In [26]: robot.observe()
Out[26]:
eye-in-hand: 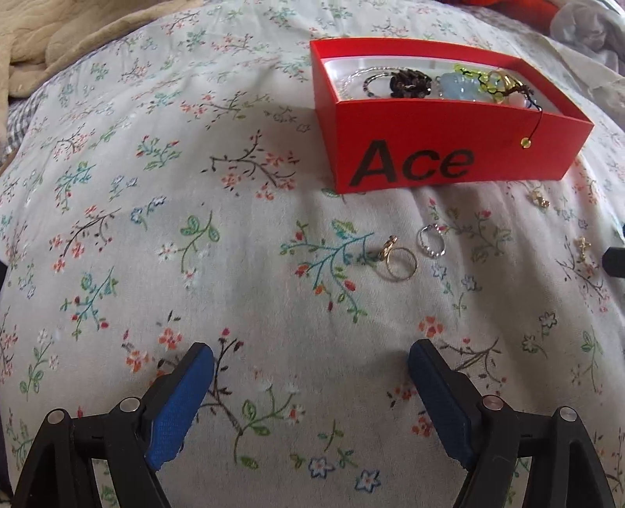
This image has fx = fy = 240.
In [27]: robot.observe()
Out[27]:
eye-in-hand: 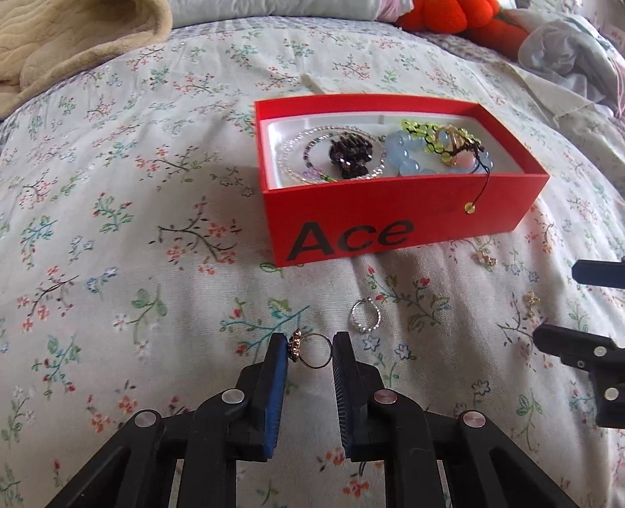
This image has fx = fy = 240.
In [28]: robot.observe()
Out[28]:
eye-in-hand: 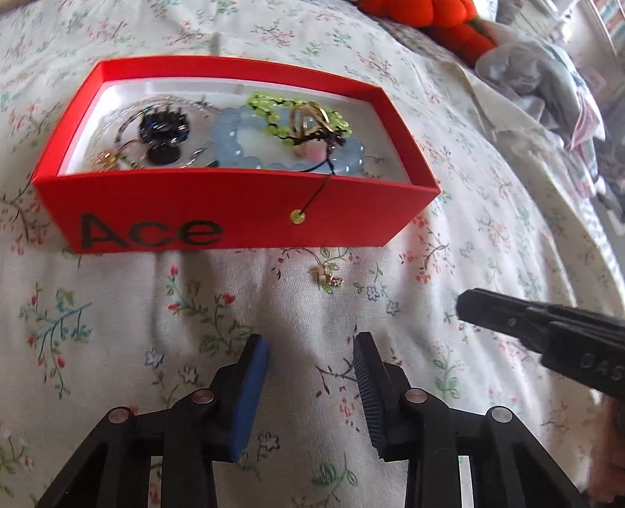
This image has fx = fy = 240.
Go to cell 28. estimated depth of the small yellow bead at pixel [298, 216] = 11.8 cm.
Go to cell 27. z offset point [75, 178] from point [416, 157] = 3.8 cm.
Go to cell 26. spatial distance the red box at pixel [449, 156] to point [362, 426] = 13.6 cm.
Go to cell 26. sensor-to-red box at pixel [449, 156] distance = 13.4 cm.
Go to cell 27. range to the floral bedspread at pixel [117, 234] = 16.3 cm.
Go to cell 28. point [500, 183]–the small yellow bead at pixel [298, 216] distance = 31.7 cm.
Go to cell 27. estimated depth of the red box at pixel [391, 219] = 14.3 cm.
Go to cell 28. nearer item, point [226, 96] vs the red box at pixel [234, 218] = The red box at pixel [234, 218].
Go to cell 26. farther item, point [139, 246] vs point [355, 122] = Point [139, 246].
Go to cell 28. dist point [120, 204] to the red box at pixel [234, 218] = 4.8 cm.
